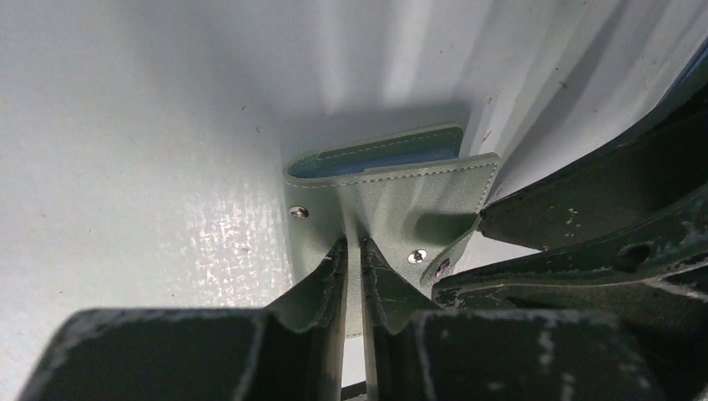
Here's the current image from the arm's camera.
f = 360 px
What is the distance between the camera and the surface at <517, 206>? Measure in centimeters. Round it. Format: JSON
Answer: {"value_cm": 17}
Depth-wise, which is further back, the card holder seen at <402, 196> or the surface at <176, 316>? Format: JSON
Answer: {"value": "card holder seen at <402, 196>"}
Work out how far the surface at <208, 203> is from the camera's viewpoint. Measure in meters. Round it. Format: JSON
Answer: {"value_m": 0.12}
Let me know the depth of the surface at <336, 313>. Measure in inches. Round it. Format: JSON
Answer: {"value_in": 4}
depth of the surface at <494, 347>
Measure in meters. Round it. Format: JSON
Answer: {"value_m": 0.03}
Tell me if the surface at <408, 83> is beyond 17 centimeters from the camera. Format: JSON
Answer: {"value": false}
